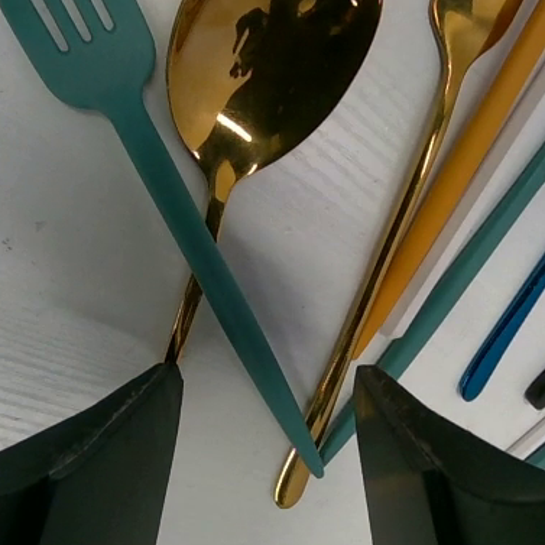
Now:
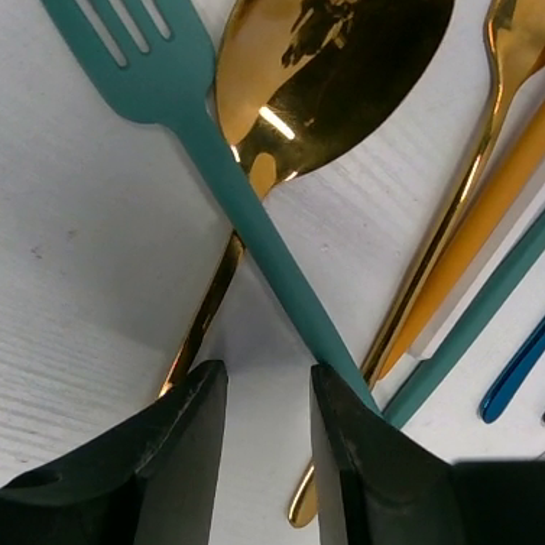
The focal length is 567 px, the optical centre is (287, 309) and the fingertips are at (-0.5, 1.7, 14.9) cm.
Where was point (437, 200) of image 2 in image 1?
[397, 180]
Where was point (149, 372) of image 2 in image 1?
[126, 357]
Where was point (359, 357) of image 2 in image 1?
[331, 337]
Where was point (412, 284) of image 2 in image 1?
[379, 263]
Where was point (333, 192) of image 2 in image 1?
[293, 177]
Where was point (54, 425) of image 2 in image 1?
[36, 411]
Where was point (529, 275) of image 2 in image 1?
[498, 252]
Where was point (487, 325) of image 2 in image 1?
[457, 303]
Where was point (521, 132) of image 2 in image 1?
[475, 109]
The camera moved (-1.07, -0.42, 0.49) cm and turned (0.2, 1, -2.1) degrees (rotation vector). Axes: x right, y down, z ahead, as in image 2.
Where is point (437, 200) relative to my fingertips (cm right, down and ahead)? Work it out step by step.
Same point in image 1: (397, 180)
Lens distortion: small
Without the rotation = (397, 180) rotated by (-0.2, -1, 2.1) degrees = (391, 186)
Shift in x = 391 - 437 = -46 px
Pixels from centre = 391 - 287 = 104 px
Depth = (focal length × move right - pixels from centre × move ahead) / shift = (567 × (-1.07) - 104 × 0.49) / (-46) = (-606.69 - 50.96) / (-46) = -657.65 / (-46) = 14.3 cm
Right of the camera = (x - centre x) × depth / focal length = (437 - 287) × 14.3 / 567 = 3.8 cm
Down from the camera = (y - centre y) × depth / focal length = (200 - 309) × 14.3 / 567 = -2.7 cm
From the fingertips = (right, down, depth) - fingertips = (3.8, -2.7, 14.3) - (-0.5, 1.7, 14.9) = (4.3, -4.4, -0.6) cm
Is that point where the fingertips would close? no
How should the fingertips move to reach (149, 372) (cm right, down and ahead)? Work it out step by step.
Same point in image 1: (126, 357)
Lens distortion: small
Without the rotation = (126, 357) rotated by (-0.2, -1, 2.1) degrees = (114, 353)
Shift in x = 114 - 149 = -35 px
Pixels from centre = 114 - 287 = -173 px
Depth = (focal length × move right - pixels from centre × move ahead) / shift = (567 × (-1.07) - (-173) × 0.49) / (-35) = (-606.69 - (-84.77)) / (-35) = -521.92 / (-35) = 14.9 cm
Right of the camera = (x - centre x) × depth / focal length = (149 - 287) × 14.9 / 567 = -3.6 cm
Down from the camera = (y - centre y) × depth / focal length = (372 - 309) × 14.9 / 567 = 1.7 cm
From the fingertips = (right, down, depth) - fingertips = (-3.6, 1.7, 14.9) - (-0.5, 1.7, 14.9) = (-3.1, 0.0, 0.0) cm
Is that point where the fingertips would close? maybe
